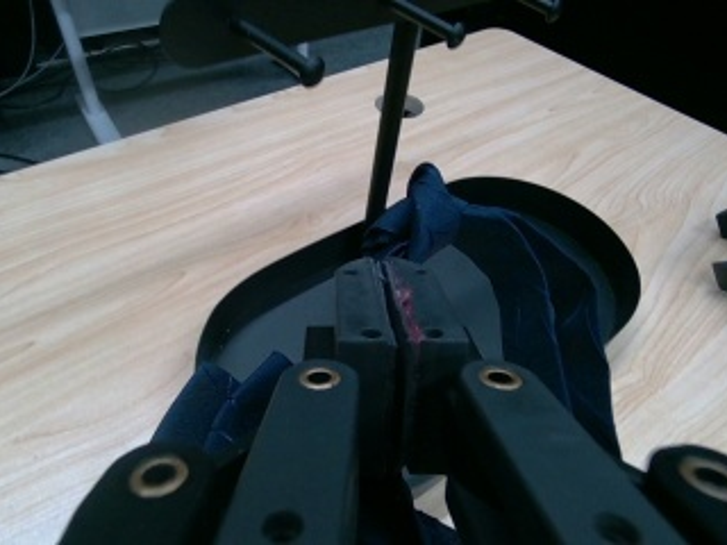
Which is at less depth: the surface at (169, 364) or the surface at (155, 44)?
The surface at (169, 364)
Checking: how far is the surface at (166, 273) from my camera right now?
~0.325 m
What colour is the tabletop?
Light wood brown
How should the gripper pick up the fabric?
Pinch a raised fold, then lift gently
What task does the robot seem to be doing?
Probably moving fabric on or off a stand
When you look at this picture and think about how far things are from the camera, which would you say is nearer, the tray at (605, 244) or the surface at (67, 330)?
The surface at (67, 330)
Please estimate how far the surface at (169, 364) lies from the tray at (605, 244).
~0.301 m
